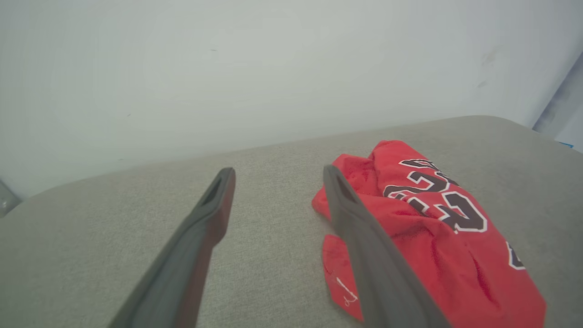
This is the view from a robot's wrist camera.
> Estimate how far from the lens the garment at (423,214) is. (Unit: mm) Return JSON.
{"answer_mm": 200}
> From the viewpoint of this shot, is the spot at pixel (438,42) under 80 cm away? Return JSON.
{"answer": true}
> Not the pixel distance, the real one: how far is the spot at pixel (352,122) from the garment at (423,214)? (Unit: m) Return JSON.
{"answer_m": 0.490}
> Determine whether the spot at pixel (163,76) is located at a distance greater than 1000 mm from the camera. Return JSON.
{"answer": false}
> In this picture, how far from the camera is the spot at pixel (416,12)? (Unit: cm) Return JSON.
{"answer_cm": 53.2}
